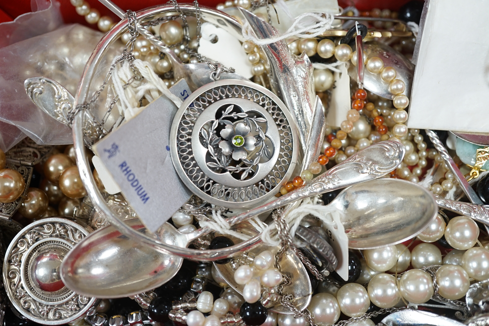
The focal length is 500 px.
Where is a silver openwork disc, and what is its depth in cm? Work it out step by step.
Location: (234, 143)
Edges: (191, 96), (276, 191)
Span in the image = sqrt((276 - 191)^2 + (191 - 96)^2) = 127 px
Physical span: about 3.7 cm
Depth = focal length * physical span / span in the image = 500 * 3.7 / 127 = 14.6 cm
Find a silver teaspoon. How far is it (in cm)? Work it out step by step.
Location: (163, 265)
Edges: (63, 277), (403, 158)
Span in the image = sqrt((403 - 63)^2 + (277 - 158)^2) = 360 px
Physical span: about 10.3 cm
Depth = focal length * physical span / span in the image = 500 * 10.3 / 360 = 14.3 cm
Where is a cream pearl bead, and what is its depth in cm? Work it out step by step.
Location: (416, 286)
Edges: (402, 274), (430, 297)
Span in the image = sqrt((430 - 402)^2 + (297 - 274)^2) = 36 px
Physical span: about 1.1 cm
Depth = focal length * physical span / span in the image = 500 * 1.1 / 36 = 15.3 cm
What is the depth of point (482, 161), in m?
0.163
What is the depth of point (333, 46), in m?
0.166
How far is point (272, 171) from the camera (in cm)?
14.7
